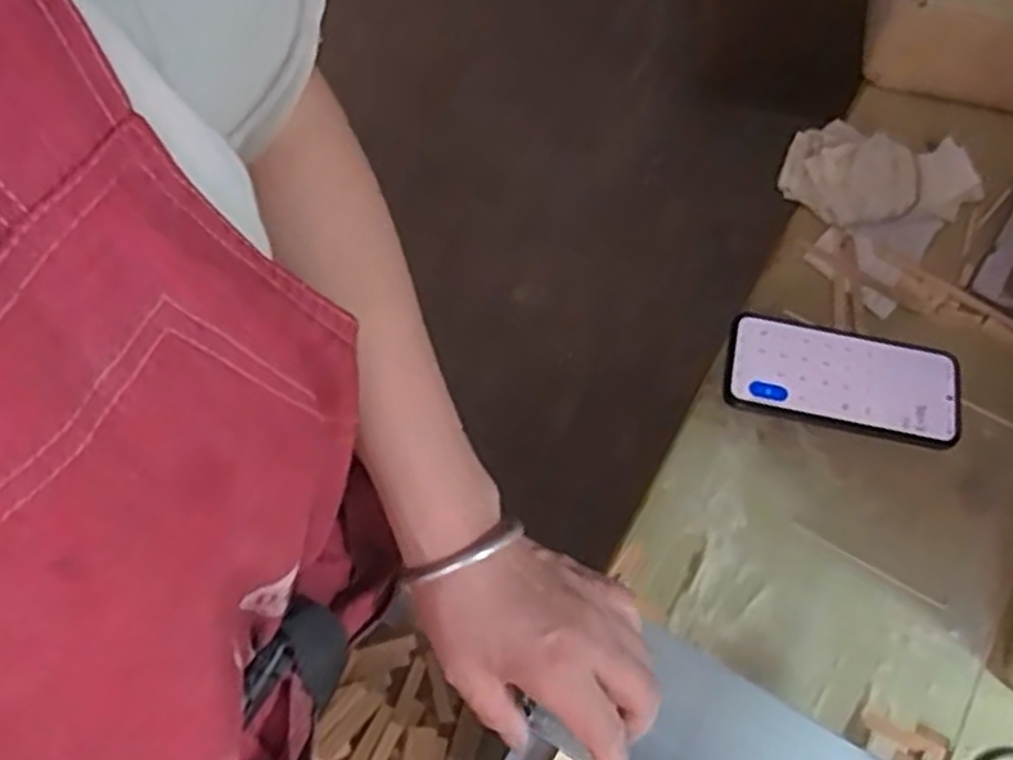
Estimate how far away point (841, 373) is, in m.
0.64
